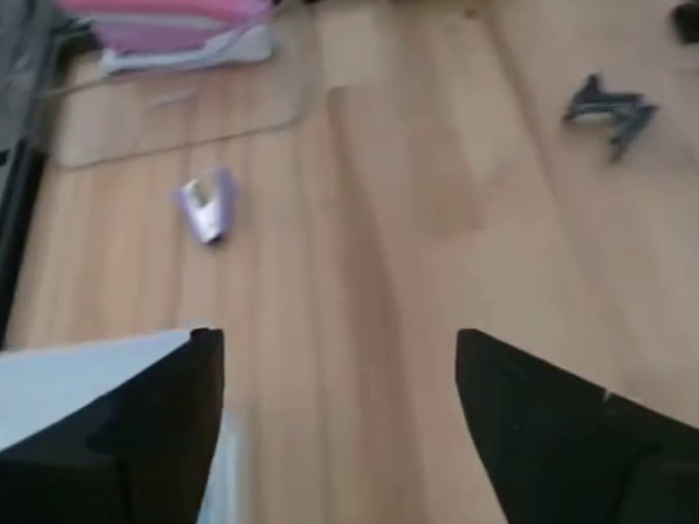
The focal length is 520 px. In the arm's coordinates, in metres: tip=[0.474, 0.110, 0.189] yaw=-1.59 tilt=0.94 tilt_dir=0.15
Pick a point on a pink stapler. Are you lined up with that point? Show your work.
Pink stapler: pixel (169, 23)
Going straight down, the gripper lands at: (403, 496)
Offset right in the picture ≈ -0.145 m
Offset up in the picture ≈ 0.351 m
Picture right, in the arm's axes = (cos(yaw), sin(yaw)) = (cos(-1.59), sin(-1.59)) = (-0.019, -1.000)
Picture up, in the arm's axes = (-sin(yaw), cos(yaw)) = (1.000, -0.019)
Move = offset right * picture right + offset up * picture up = -0.145 * (-0.019, -1.000) + 0.351 * (1.000, -0.019) = (0.354, 0.138) m
New position = tip + move = (0.474, 0.110) + (0.354, 0.138) = (0.828, 0.248) m
Length of the move = sqrt(0.354^2 + 0.138^2) = 0.380 m
Lined up (within 0.02 m)? 0.380 >= 0.02, so no
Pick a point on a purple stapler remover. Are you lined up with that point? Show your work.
Purple stapler remover: pixel (204, 197)
Going straight down, the gripper lands at: (403, 496)
Offset right in the picture ≈ -0.124 m
Offset up in the picture ≈ 0.212 m
Picture right, in the arm's axes = (cos(yaw), sin(yaw)) = (cos(-1.59), sin(-1.59)) = (-0.019, -1.000)
Picture up, in the arm's axes = (-sin(yaw), cos(yaw)) = (1.000, -0.019)
Move = offset right * picture right + offset up * picture up = -0.124 * (-0.019, -1.000) + 0.212 * (1.000, -0.019) = (0.214, 0.120) m
New position = tip + move = (0.474, 0.110) + (0.214, 0.120) = (0.688, 0.230) m
Length of the move = sqrt(0.214^2 + 0.120^2) = 0.245 m
Lined up (within 0.02 m)? 0.245 >= 0.02, so no
